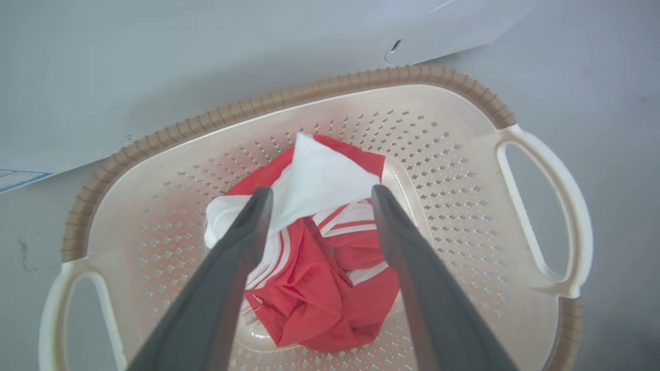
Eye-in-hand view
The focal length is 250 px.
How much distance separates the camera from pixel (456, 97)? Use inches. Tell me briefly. Measured from the camera, pixel (456, 97) is 7.1 in away.
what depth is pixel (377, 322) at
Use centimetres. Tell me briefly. The z-distance from the camera to pixel (377, 322) is 26.7 cm.
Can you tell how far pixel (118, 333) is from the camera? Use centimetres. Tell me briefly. The range from the camera to pixel (118, 333) is 14.9 cm.
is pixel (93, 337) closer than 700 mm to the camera yep
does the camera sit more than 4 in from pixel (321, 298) yep
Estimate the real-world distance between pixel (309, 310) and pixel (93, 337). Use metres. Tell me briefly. The real-world distance between pixel (309, 310) and pixel (93, 337) is approximately 0.283 m.
